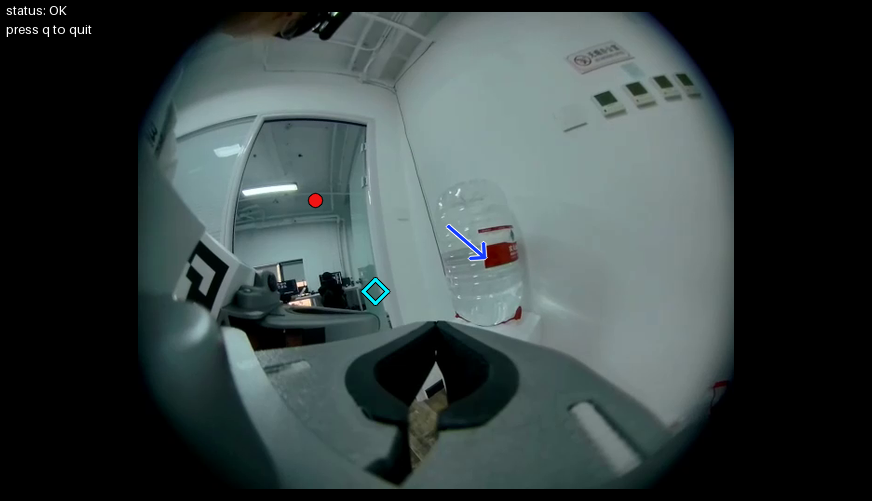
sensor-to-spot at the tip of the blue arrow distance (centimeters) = 35.3
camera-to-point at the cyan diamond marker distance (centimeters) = 97.4
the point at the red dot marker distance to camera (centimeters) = 282.6
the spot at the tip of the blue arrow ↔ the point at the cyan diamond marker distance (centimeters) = 89.7
